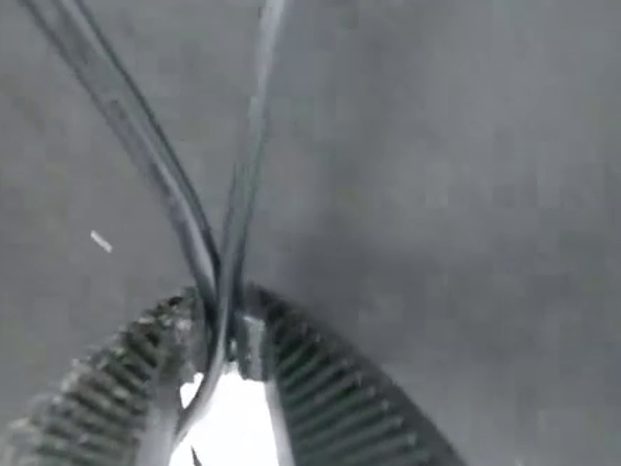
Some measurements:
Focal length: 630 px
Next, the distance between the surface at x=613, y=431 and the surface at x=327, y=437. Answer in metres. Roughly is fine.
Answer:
0.12 metres
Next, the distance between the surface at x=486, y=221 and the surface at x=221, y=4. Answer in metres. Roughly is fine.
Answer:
0.08 metres
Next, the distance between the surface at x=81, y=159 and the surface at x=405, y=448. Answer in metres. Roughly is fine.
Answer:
0.09 metres
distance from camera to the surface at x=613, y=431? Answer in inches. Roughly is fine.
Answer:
7 inches
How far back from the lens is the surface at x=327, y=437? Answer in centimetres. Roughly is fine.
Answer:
9 centimetres
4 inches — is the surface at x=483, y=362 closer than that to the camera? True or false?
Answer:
false
